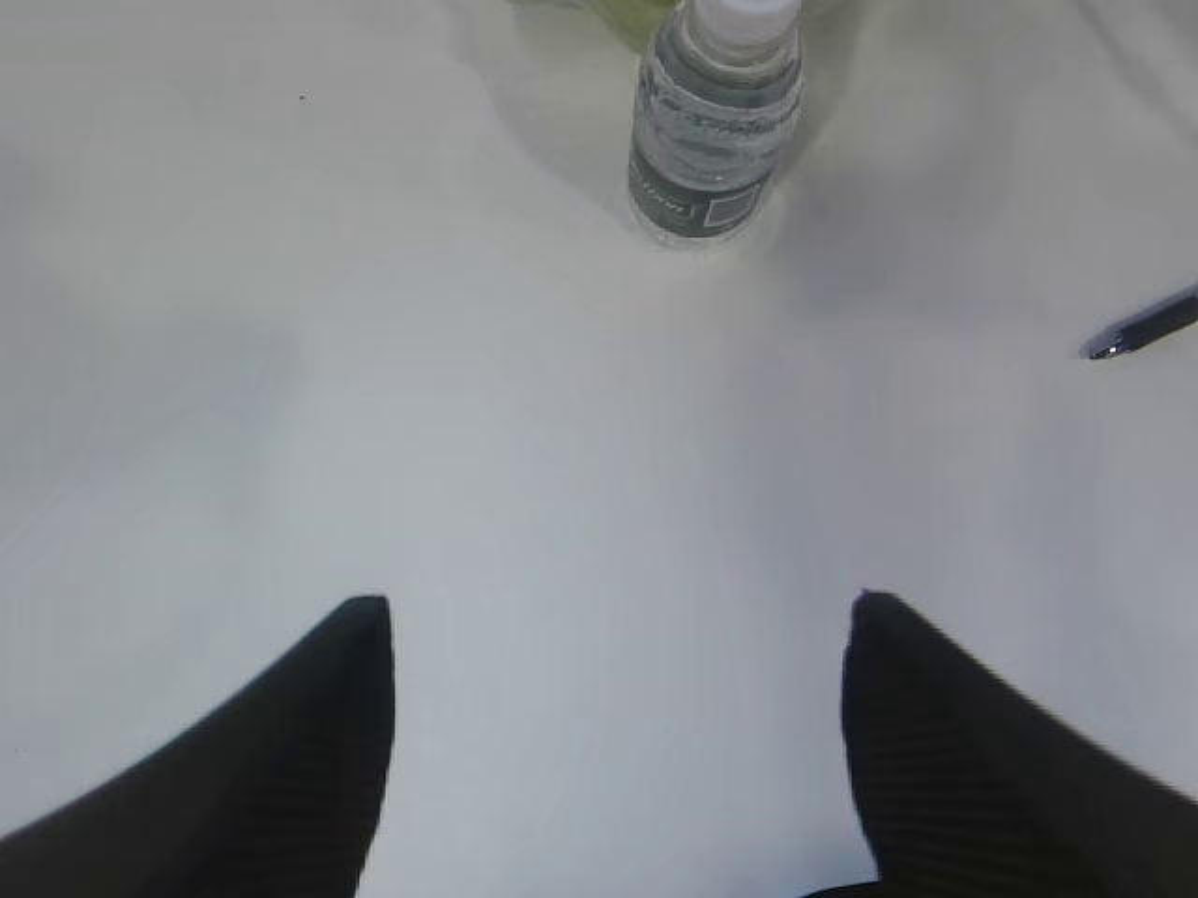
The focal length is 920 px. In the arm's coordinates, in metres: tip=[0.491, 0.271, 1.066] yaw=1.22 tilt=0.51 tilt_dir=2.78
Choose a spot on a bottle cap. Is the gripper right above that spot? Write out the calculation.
Bottle cap: pixel (755, 28)
Spot straight below the gripper: (604, 586)
Offset right in the picture ≈ 0.040 m
Offset up in the picture ≈ 0.164 m
Picture right, in the arm's axes = (cos(yaw), sin(yaw)) = (cos(1.22), sin(1.22)) = (0.344, 0.939)
Picture up, in the arm's axes = (-sin(yaw), cos(yaw)) = (-0.939, 0.344)
Move = offset right · picture right + offset up · picture up = 0.040 · (0.344, 0.939) + 0.164 · (-0.939, 0.344) = (-0.140, 0.094) m
New position = tip + move = (0.491, 0.271) + (-0.140, 0.094) = (0.351, 0.365) m
Distance to move = √((-0.140)² + 0.094²) = 0.169 m
Lined up (within 0.02 m)? 0.169 ≥ 0.02, so no
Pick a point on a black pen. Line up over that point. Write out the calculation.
Black pen: pixel (1112, 345)
Spot straight below the gripper: (604, 586)
Offset right in the picture ≈ 0.228 m
Offset up in the picture ≈ 0.110 m
Picture right, in the arm's axes = (cos(yaw), sin(yaw)) = (cos(1.22), sin(1.22)) = (0.344, 0.939)
Picture up, in the arm's axes = (-sin(yaw), cos(yaw)) = (-0.939, 0.344)
Move = offset right · picture right + offset up · picture up = 0.228 · (0.344, 0.939) + 0.110 · (-0.939, 0.344) = (-0.025, 0.252) m
New position = tip + move = (0.491, 0.271) + (-0.025, 0.252) = (0.466, 0.523) m
Distance to move = √((-0.025)² + 0.252²) = 0.253 m
Already lined up (within 0.02 m)? 0.253 ≥ 0.02, so no
